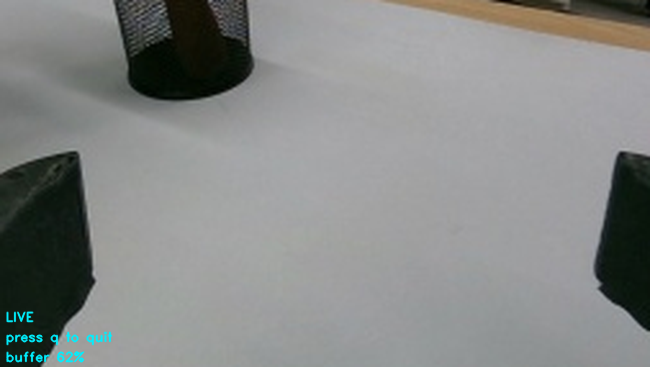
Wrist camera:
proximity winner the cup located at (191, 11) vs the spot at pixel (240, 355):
spot at pixel (240, 355)
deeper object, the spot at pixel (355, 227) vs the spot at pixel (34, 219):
spot at pixel (355, 227)
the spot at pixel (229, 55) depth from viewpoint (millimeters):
336
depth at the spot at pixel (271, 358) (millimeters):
200
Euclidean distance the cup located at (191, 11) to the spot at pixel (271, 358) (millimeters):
198
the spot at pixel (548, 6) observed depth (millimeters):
1829
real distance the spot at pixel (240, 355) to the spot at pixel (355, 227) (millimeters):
79
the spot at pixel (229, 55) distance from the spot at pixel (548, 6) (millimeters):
1763
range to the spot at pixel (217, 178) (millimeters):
277
